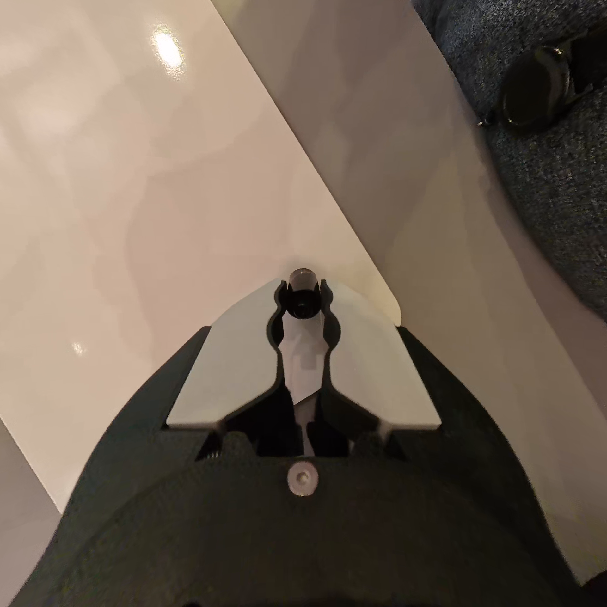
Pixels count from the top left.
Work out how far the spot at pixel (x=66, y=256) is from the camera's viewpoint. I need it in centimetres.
Estimated at 14.7 centimetres.
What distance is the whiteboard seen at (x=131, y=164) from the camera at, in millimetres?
Approximately 148 millimetres.
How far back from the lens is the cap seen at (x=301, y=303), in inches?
It's 4.8 inches away.
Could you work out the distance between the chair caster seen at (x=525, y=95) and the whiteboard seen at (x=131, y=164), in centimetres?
It's about 19.9 centimetres.
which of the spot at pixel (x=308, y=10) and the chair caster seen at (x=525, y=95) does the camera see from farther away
It's the spot at pixel (x=308, y=10).
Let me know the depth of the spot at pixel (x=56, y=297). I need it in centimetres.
Its depth is about 14.7 centimetres.
